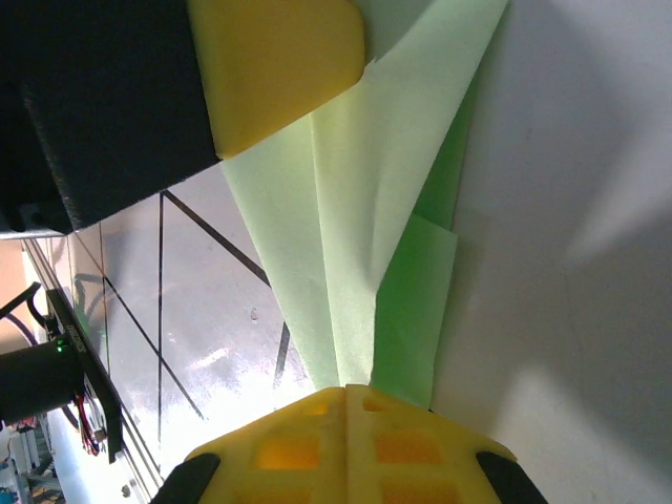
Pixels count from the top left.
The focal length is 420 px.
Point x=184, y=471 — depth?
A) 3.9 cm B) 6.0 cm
B)
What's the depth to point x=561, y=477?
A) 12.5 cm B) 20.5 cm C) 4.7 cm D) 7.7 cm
D)
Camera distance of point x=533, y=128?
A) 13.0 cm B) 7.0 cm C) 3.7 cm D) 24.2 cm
B)
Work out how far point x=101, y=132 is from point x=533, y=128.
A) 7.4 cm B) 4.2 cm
A)
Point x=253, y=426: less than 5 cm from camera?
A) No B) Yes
A)
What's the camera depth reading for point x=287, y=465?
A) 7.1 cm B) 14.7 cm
A)
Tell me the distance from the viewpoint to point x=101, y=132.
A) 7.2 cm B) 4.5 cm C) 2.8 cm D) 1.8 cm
A)
